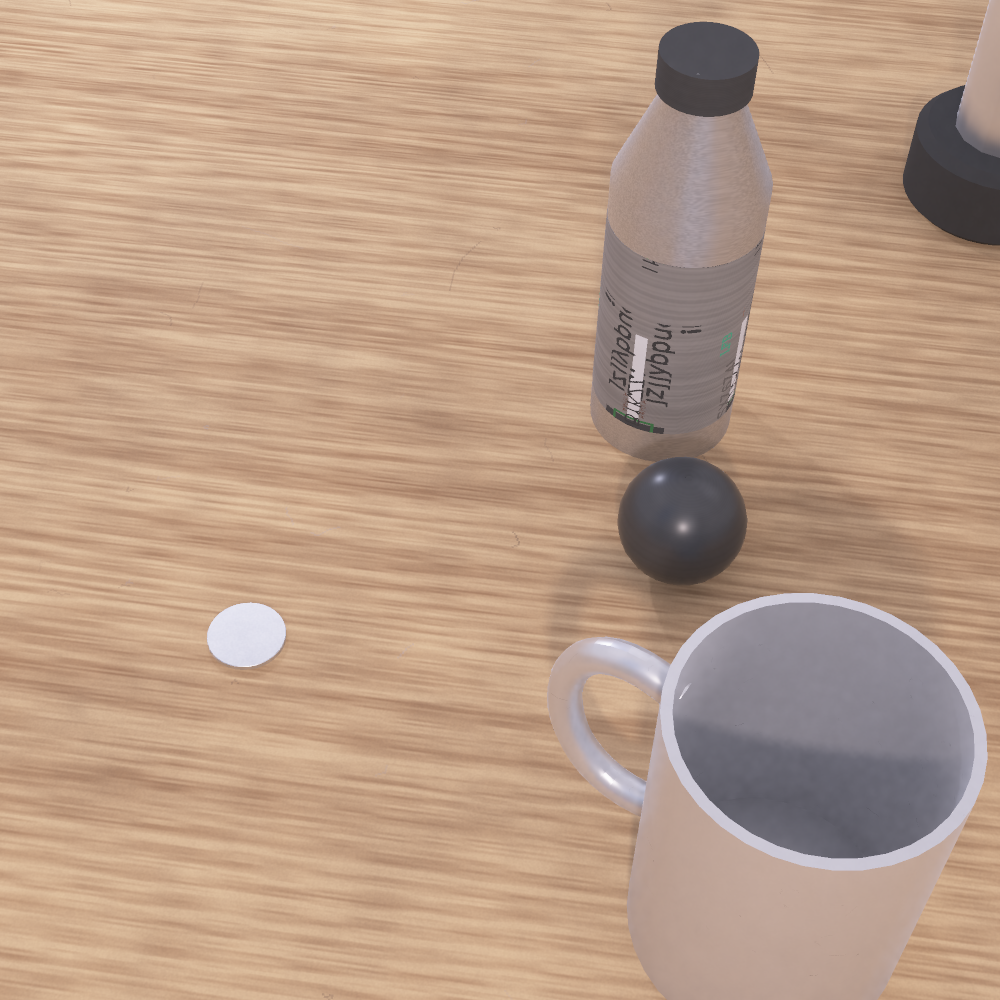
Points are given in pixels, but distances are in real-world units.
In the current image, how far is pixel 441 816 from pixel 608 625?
8.9 centimetres

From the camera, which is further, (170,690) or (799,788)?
(170,690)

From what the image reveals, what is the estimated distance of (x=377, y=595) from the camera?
53.5 centimetres

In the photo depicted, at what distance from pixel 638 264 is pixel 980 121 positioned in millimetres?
204

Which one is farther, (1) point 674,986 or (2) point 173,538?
(2) point 173,538

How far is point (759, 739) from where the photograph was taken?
457mm

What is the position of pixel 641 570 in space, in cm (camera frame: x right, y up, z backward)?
(4.7, -2.3, -53.0)

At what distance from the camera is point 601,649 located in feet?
1.366

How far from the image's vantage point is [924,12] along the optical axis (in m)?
0.768

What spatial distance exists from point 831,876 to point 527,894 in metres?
0.127

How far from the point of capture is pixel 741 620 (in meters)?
0.407

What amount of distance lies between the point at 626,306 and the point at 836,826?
0.590ft

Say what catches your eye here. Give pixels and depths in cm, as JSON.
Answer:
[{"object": "ball", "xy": [682, 521], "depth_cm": 50.9}, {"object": "coin", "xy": [246, 636], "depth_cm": 52.1}]

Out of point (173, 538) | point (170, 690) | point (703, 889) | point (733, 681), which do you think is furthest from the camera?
point (173, 538)

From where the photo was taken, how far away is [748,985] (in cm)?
41.1

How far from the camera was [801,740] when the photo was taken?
45.6 cm

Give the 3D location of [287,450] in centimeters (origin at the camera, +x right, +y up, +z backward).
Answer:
(-7.7, 1.8, -57.7)

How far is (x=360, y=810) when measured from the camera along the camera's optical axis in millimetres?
482
